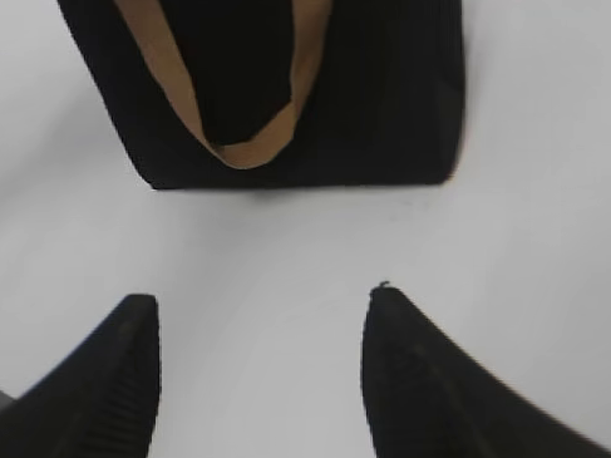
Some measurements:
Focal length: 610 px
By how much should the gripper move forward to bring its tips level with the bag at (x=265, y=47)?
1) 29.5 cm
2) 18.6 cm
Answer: 1) 29.5 cm
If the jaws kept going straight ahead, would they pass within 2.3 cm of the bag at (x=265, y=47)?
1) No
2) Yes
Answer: 2) Yes
